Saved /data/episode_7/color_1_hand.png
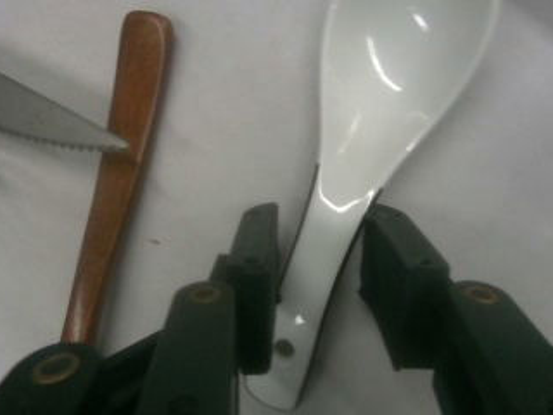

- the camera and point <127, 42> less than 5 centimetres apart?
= No.
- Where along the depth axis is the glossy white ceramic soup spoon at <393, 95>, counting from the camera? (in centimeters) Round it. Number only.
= 9
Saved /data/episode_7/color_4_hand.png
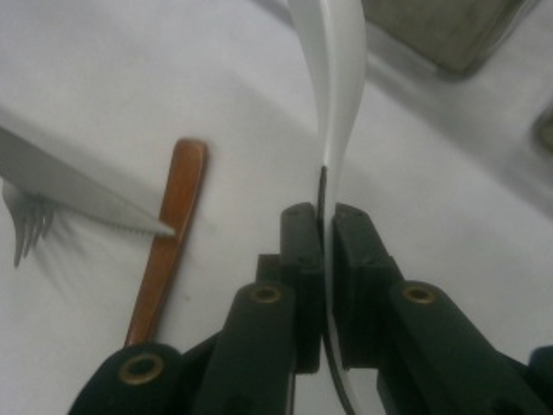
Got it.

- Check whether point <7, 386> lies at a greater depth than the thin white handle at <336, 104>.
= Yes.
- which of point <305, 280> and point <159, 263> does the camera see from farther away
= point <159, 263>
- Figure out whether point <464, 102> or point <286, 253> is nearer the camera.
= point <286, 253>
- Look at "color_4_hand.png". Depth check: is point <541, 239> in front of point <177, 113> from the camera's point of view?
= Yes.
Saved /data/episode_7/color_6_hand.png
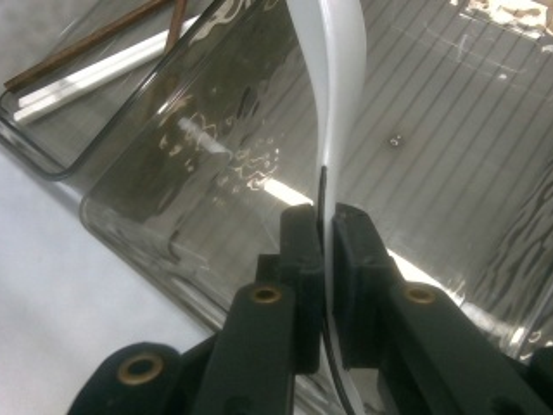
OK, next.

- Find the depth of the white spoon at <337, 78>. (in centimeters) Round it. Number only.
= 9
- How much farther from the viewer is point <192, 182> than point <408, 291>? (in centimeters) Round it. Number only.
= 16
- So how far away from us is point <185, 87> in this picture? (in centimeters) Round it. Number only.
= 17
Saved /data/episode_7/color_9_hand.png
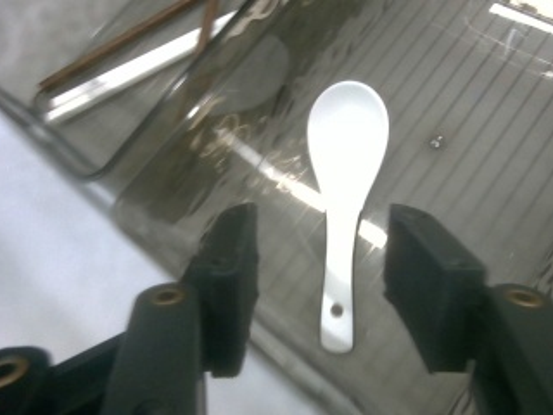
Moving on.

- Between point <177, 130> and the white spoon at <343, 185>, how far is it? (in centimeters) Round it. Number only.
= 9
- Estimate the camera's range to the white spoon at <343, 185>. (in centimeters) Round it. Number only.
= 19
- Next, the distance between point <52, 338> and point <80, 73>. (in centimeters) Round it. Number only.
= 17
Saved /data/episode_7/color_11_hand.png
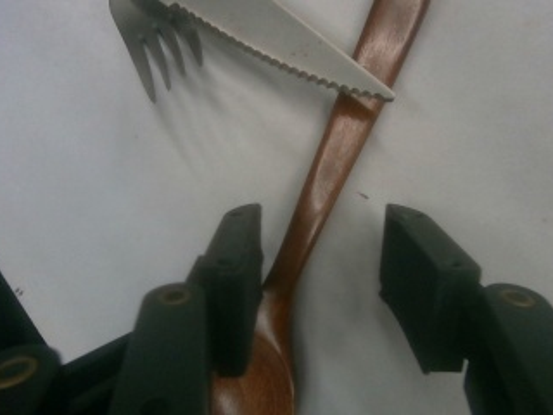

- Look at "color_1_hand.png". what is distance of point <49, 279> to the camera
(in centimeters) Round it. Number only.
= 12
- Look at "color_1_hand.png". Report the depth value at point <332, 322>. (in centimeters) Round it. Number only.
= 11
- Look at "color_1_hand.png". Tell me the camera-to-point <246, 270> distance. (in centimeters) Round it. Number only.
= 7
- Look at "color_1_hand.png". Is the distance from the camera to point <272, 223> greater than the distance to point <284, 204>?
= No.
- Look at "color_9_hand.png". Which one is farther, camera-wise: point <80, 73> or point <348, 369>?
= point <80, 73>
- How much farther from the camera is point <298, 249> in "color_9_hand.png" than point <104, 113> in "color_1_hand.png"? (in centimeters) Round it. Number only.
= 8
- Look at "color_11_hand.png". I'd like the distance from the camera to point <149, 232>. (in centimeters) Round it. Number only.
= 13
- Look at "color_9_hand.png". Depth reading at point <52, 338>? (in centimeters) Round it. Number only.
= 22
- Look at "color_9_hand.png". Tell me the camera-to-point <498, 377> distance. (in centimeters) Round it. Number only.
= 6
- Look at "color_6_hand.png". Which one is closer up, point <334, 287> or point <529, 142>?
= point <334, 287>
